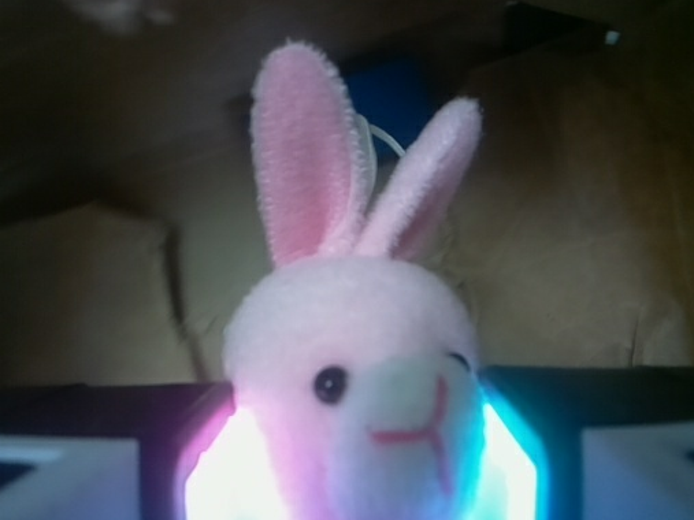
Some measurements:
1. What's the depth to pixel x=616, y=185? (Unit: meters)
0.156 meters
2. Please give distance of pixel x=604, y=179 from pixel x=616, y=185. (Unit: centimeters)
0.5 centimeters
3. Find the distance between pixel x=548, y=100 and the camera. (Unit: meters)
0.161 meters
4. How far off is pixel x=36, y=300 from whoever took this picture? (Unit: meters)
0.157 meters
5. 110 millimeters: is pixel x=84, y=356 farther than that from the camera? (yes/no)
yes
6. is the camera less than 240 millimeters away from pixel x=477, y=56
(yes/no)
yes
